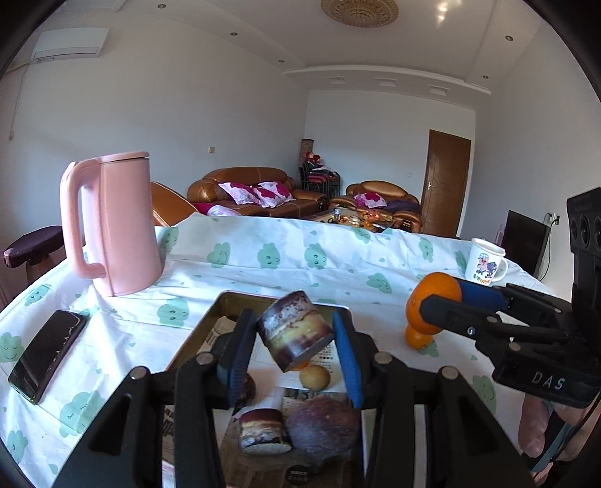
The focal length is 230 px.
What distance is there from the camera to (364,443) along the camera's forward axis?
0.108m

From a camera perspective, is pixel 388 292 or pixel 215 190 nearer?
pixel 388 292

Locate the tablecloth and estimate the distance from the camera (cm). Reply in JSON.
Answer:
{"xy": [338, 263], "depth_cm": 45.2}

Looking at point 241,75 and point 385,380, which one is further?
point 241,75

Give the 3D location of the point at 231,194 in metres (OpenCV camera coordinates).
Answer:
(-0.704, -0.706, 2.458)

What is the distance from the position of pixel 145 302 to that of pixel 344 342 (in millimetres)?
296

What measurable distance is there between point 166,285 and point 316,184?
13.460 ft

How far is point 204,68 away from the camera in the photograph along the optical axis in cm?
200.1

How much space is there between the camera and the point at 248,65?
100.14 inches

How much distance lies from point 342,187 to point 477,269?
170.58 inches

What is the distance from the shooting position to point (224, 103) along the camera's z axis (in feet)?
8.220

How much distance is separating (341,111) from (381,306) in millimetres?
4839

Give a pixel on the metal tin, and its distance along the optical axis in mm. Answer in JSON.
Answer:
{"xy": [225, 300], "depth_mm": 257}

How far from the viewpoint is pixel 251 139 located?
3199 mm

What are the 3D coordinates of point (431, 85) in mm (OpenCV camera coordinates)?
(2324, -2911, 2528)

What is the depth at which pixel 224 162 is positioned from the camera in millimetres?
2880

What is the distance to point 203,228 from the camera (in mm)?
436

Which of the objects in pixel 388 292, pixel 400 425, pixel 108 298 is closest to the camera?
pixel 400 425

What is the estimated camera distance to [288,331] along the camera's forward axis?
99 millimetres
